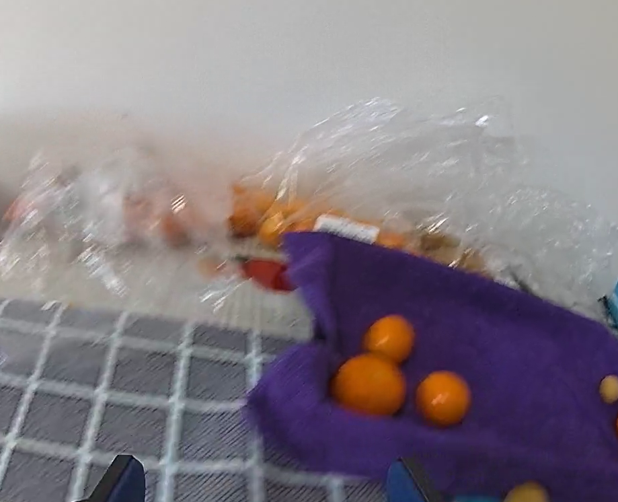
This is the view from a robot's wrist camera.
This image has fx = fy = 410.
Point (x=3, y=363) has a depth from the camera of 18.6 centimeters.
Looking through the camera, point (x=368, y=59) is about 42.3 centimeters away.
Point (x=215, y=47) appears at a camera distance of 40.3 centimeters.
